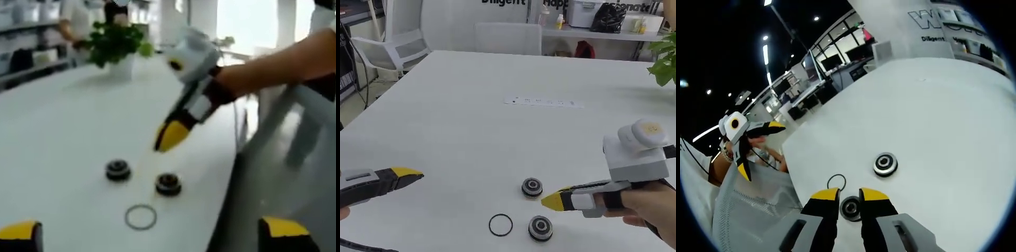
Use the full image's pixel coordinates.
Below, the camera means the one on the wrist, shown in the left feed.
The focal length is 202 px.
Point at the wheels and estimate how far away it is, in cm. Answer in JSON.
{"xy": [117, 170], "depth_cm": 32.7}
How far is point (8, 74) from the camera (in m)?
1.775
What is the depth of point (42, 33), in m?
2.442
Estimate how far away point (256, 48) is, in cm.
414.2
